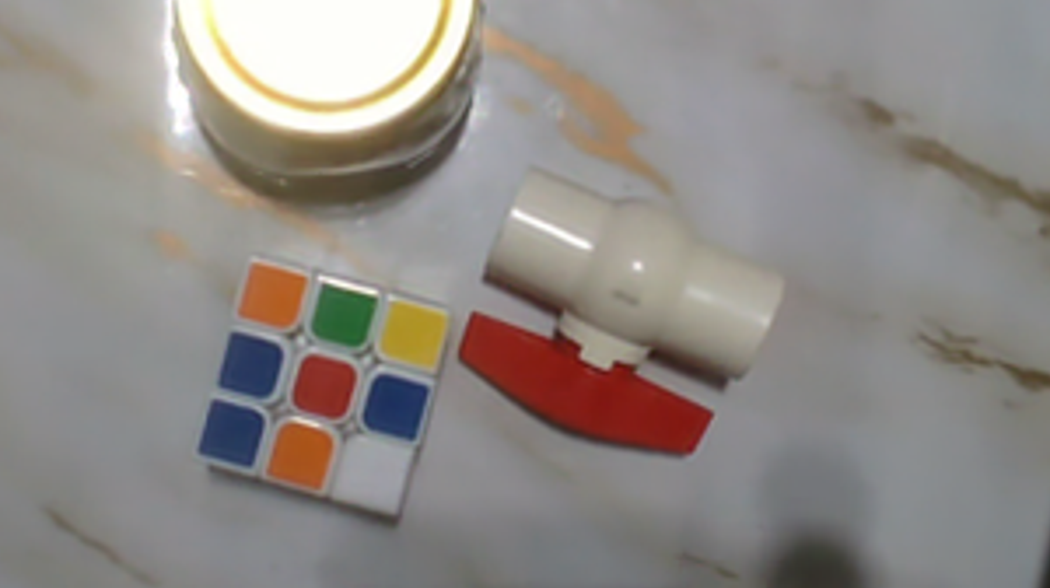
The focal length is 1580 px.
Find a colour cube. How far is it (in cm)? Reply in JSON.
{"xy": [316, 421], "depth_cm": 39.9}
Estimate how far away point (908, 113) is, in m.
0.459
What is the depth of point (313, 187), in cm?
45.3
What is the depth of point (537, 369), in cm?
44.3
